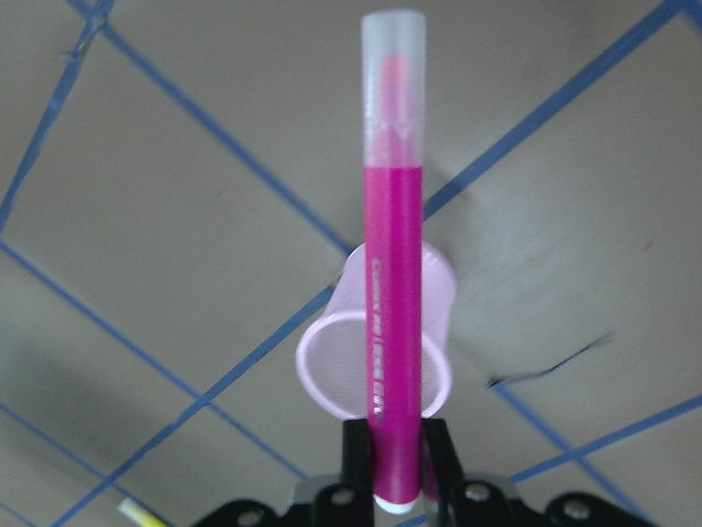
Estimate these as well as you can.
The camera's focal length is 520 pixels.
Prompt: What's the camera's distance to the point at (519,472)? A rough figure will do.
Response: I'd say 48 centimeters.

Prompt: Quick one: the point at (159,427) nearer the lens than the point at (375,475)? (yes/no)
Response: no

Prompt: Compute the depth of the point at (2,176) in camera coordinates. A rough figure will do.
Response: I'd estimate 44 centimeters.

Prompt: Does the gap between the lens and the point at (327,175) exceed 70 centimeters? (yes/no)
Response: no

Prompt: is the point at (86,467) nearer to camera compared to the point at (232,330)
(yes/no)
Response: no

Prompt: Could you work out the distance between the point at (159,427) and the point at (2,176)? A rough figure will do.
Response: They're about 31 centimeters apart.

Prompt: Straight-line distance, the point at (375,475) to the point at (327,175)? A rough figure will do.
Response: Around 25 centimeters.

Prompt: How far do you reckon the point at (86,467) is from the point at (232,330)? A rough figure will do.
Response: Approximately 38 centimeters.

